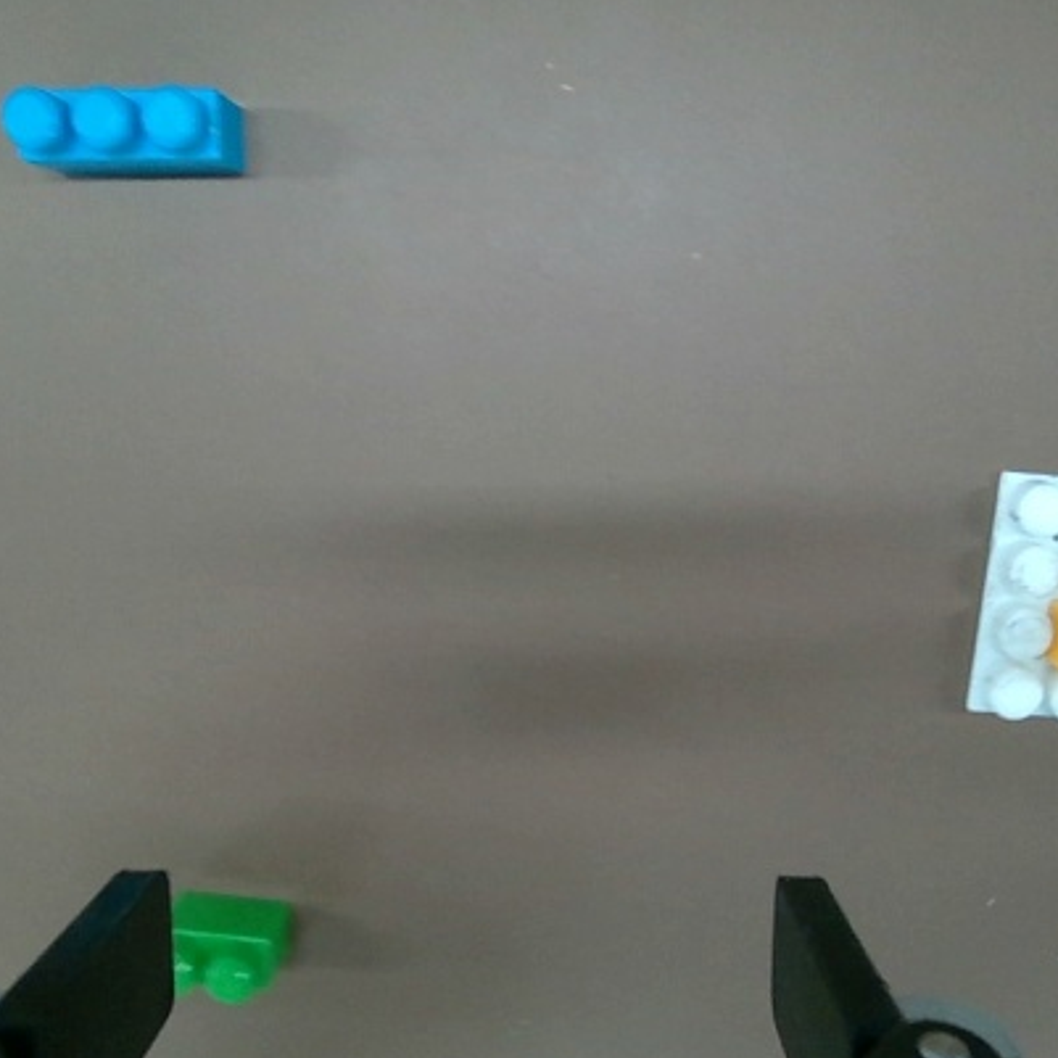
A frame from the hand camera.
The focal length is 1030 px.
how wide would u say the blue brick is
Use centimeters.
3.9 centimetres
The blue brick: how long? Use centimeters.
10.2 centimetres
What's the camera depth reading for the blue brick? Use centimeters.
45.6 centimetres
